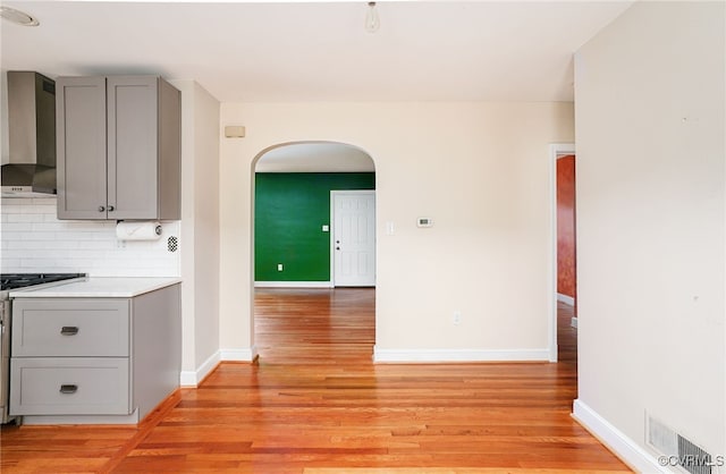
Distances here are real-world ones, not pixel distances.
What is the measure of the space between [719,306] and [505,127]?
7.79 feet

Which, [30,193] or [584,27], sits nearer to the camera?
[584,27]

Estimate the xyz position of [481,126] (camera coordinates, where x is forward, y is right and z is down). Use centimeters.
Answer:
(350, 107, -100)

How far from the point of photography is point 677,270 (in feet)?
5.50

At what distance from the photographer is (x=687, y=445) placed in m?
1.64

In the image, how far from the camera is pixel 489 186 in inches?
138

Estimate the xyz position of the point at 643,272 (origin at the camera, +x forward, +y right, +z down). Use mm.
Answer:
(1878, 1363, 174)

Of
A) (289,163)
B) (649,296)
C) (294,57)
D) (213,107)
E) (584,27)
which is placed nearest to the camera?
(649,296)

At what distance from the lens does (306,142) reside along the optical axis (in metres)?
3.62

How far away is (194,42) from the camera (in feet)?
7.81

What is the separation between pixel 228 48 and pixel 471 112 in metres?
2.11

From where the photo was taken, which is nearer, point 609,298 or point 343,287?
point 609,298

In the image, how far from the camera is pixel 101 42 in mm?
2387

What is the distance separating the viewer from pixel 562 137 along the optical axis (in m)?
3.50

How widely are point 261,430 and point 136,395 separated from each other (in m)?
0.81

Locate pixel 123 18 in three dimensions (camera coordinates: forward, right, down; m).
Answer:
(2.12, -1.31, -1.19)

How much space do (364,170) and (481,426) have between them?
616 centimetres

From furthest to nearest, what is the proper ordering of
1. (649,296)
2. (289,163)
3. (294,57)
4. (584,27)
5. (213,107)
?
(289,163)
(213,107)
(294,57)
(584,27)
(649,296)

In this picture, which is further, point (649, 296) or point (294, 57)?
point (294, 57)

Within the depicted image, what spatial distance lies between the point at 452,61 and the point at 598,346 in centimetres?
203

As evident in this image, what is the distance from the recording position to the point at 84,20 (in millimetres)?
2133

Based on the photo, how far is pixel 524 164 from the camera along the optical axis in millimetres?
3504

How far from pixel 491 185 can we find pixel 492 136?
0.44 meters
